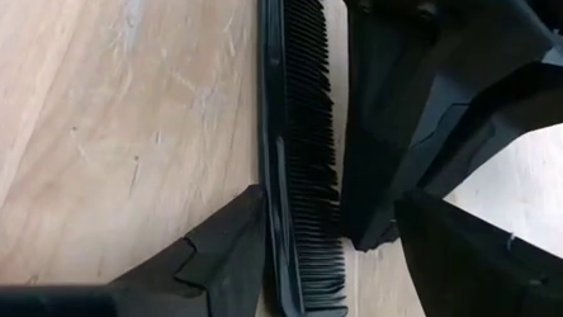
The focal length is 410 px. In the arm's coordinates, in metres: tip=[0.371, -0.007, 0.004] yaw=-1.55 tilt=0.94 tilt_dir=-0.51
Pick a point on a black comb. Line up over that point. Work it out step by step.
Black comb: at (292, 129)
Going straight down, the gripper lands at: (313, 208)
Gap right in the image ≈ -0.008 m
Gap up in the image ≈ 0.021 m
Image right, in the arm's axes = (cos(yaw), sin(yaw)) = (cos(-1.55), sin(-1.55)) = (0.021, -1.000)
Image up, in the arm's axes = (-sin(yaw), cos(yaw)) = (1.000, 0.021)
Move = gap right · image right + gap up · image up = -0.008 · (0.021, -1.000) + 0.021 · (1.000, 0.021) = (0.021, 0.008) m
New position = tip + move = (0.371, -0.007) + (0.021, 0.008) = (0.392, 0.001) m
Distance to move = √(0.021² + 0.008²) = 0.022 m
Lined up already (within 0.02 m)? 0.022 ≥ 0.02, so no
